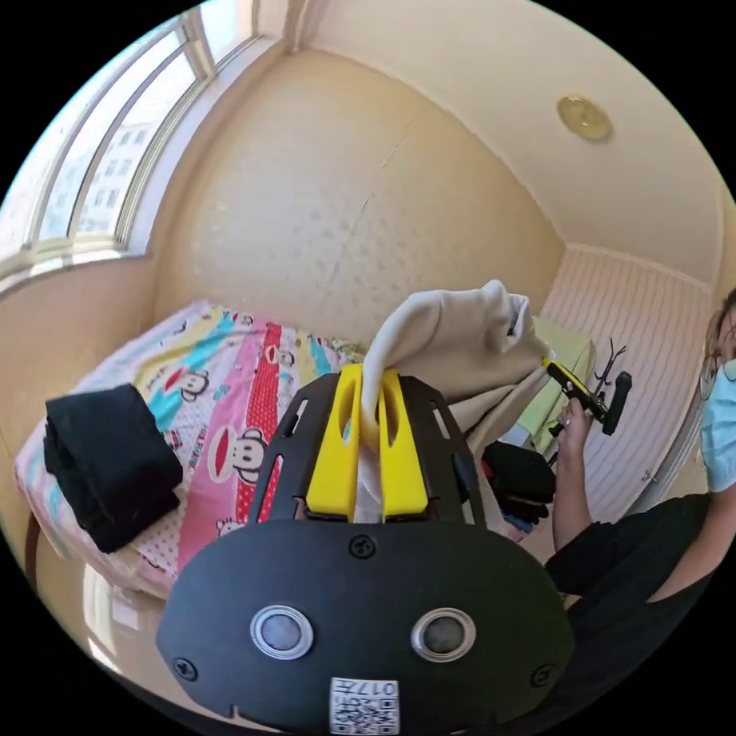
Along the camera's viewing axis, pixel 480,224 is 2.13 metres out.
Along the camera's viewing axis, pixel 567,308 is 2.56 metres out.
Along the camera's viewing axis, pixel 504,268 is 2.50 metres out.
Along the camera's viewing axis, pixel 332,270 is 2.08 metres out.
